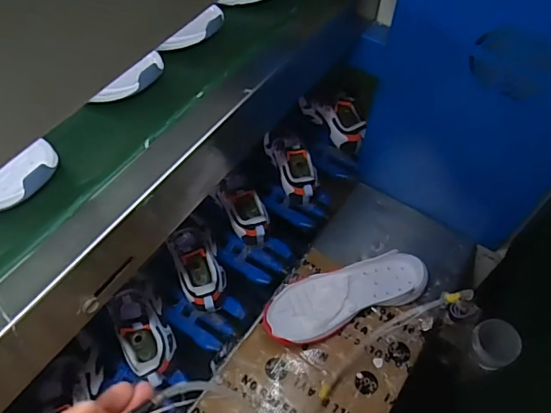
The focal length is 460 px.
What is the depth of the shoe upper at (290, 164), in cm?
82.5
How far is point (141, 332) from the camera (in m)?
0.63
